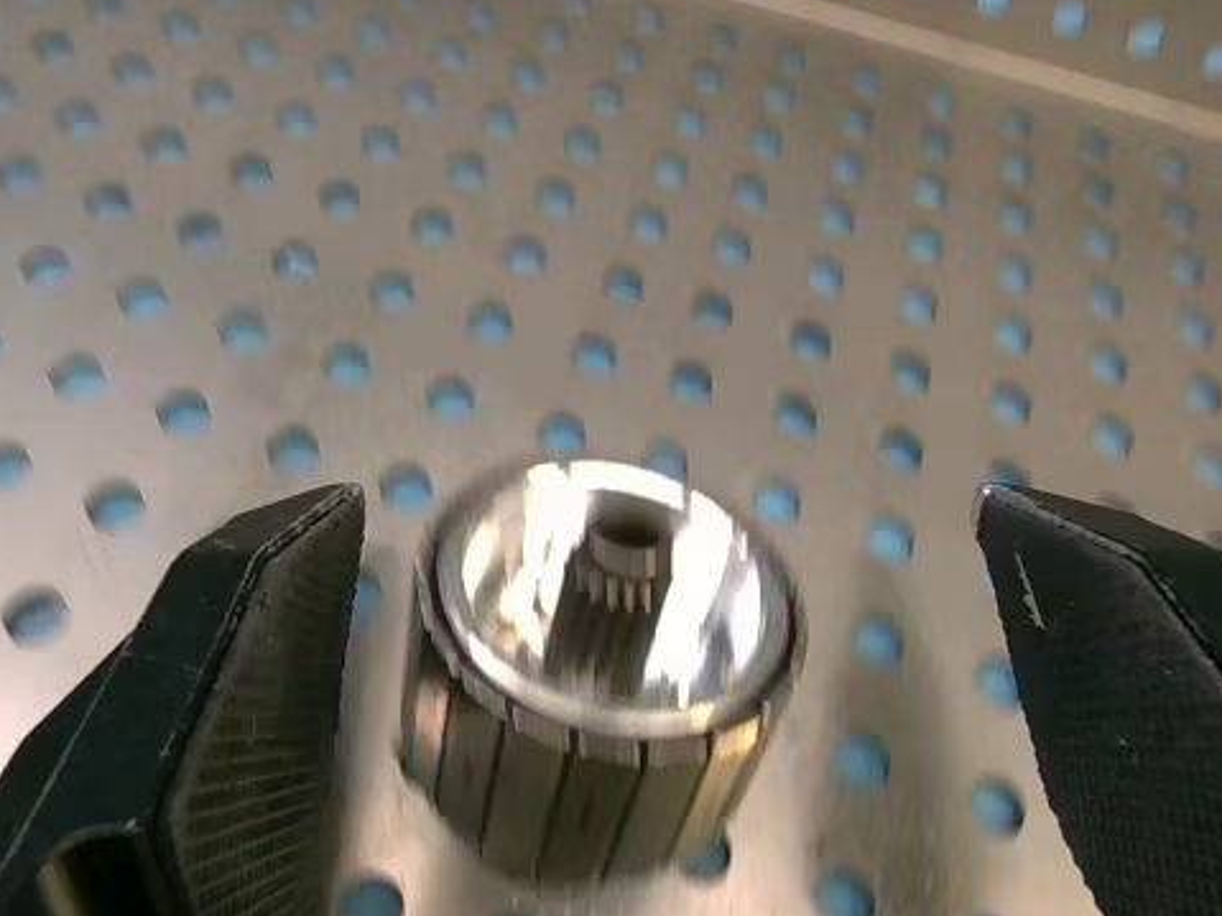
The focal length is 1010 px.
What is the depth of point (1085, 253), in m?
0.175
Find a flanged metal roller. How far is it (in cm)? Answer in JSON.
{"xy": [605, 639], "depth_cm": 8.2}
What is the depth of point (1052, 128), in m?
0.197
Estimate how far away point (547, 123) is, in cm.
17.7
